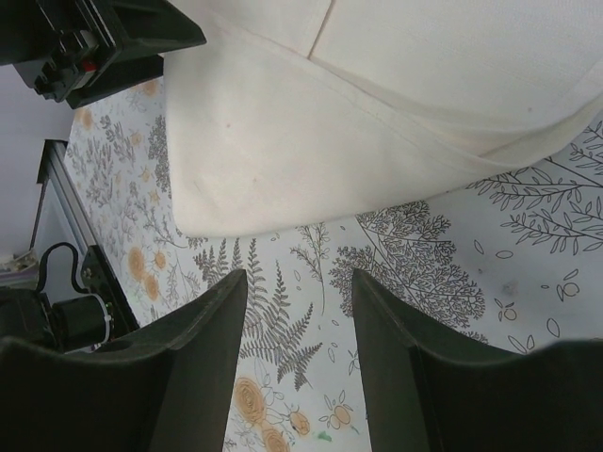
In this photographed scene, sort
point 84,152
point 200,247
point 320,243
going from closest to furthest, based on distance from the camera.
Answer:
point 320,243
point 200,247
point 84,152

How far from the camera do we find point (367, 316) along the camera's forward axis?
11.3 cm

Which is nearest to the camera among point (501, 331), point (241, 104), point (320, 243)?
point (501, 331)

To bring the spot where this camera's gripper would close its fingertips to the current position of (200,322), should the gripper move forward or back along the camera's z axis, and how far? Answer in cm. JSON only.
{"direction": "back", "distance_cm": 6.0}

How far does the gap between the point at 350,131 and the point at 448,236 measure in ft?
0.286

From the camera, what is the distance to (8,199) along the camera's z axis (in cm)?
62.6

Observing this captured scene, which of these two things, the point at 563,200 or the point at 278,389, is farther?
the point at 278,389

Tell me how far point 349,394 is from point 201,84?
0.852 ft

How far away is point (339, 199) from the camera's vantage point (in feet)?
0.775

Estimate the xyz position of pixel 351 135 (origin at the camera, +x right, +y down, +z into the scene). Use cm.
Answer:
(3.1, -5.9, 22.8)

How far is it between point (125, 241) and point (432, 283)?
373 millimetres

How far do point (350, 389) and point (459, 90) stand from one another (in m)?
0.192

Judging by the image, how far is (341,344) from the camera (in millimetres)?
247

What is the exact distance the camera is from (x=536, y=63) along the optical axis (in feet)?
0.538

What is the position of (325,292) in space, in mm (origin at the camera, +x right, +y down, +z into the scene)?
(16, 42, 252)

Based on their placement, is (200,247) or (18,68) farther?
(200,247)

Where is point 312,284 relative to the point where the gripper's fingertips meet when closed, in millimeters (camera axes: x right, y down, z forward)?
(9, 19, 110)

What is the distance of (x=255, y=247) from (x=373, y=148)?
125 mm

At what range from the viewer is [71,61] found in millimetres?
207

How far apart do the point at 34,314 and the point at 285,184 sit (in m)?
0.333

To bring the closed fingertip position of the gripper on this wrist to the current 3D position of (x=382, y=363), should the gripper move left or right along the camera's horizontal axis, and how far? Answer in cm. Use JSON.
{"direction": "right", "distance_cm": 2.2}

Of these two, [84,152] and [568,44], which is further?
[84,152]

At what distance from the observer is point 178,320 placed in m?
0.091

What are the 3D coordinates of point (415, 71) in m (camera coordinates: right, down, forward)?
(0.062, -0.086, 0.199)

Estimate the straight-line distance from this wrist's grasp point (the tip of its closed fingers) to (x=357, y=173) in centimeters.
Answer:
10.1

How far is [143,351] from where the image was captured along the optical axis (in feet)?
0.223

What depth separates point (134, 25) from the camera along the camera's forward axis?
0.720ft
